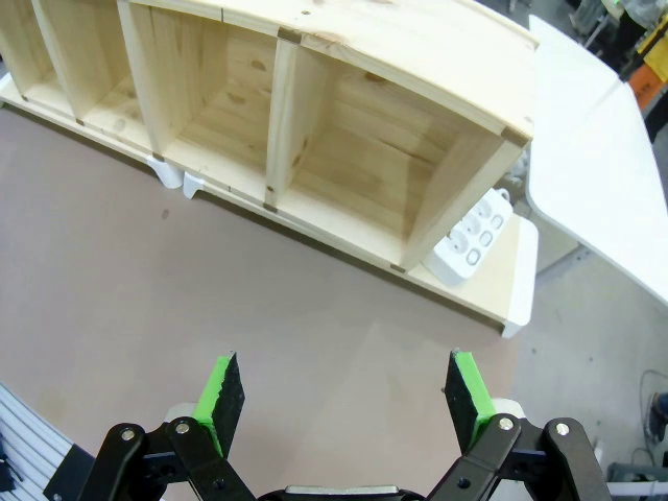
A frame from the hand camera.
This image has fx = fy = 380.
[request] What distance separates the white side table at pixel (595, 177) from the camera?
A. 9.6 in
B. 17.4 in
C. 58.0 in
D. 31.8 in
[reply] D. 31.8 in
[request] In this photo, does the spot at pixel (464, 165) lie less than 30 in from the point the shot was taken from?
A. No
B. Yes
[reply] B. Yes
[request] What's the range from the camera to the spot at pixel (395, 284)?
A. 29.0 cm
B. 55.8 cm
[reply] B. 55.8 cm
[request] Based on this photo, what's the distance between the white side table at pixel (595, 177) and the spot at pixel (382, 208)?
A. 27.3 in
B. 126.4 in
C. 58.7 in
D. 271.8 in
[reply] A. 27.3 in
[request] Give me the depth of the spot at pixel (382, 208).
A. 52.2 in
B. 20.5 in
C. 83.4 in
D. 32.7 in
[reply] B. 20.5 in
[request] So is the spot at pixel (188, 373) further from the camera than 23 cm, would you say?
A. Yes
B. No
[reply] A. Yes
